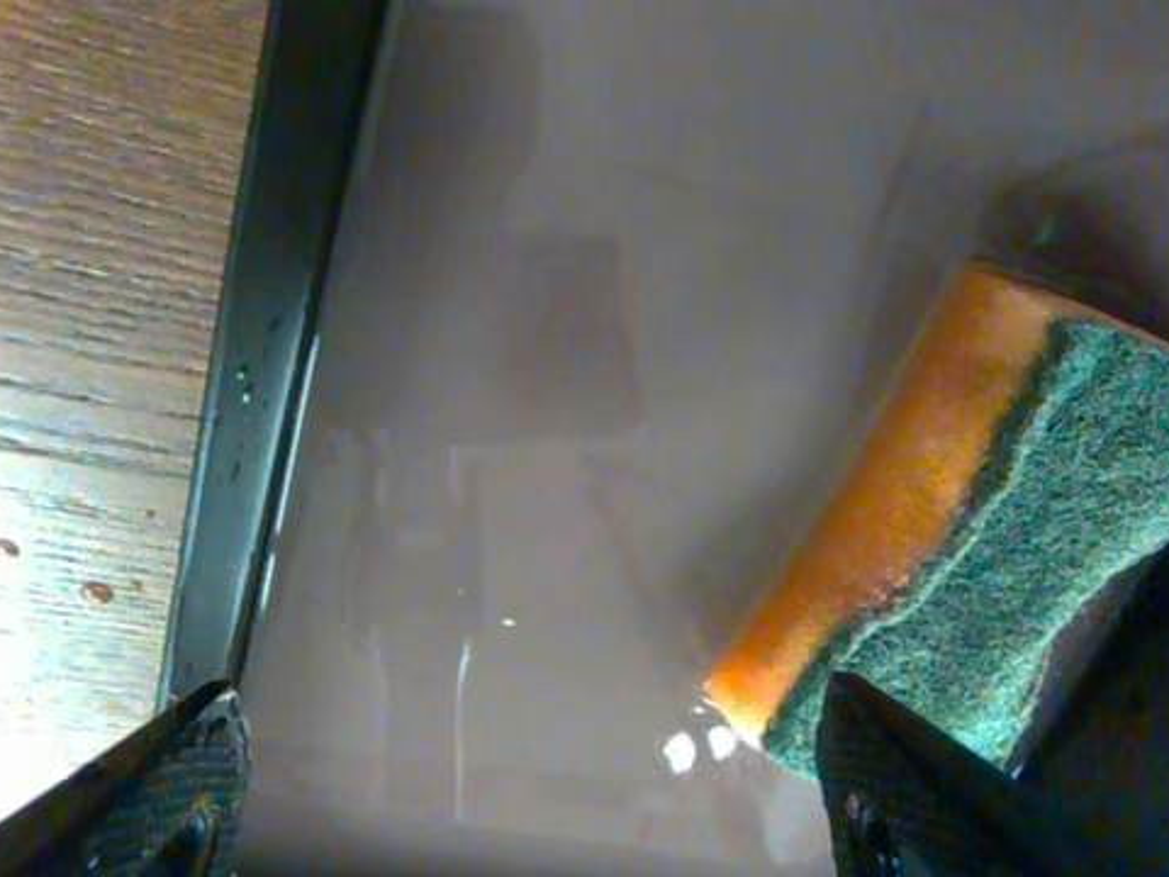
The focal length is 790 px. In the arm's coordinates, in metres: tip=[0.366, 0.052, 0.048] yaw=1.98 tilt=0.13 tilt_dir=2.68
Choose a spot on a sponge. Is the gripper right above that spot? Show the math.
Sponge: at (1002, 549)
Going straight down, the gripper lands at: (505, 523)
Offset right in the picture ~ 0.079 m
Offset up in the picture ~ 0.004 m
Picture right, in the arm's axes = (cos(yaw), sin(yaw)) = (cos(1.98), sin(1.98)) = (-0.398, 0.917)
Picture up, in the arm's axes = (-sin(yaw), cos(yaw)) = (-0.917, -0.398)
Move = offset right * picture right + offset up * picture up = 0.079 * (-0.398, 0.917) + 0.004 * (-0.917, -0.398) = (-0.035, 0.071) m
Goal = tip + move = (0.366, 0.052) + (-0.035, 0.071) = (0.331, 0.123) m
Distance to move = sqrt((-0.035)**2 + 0.071**2) = 0.079 m
Lined up (within 0.02 m)? 0.079 >= 0.02, so no
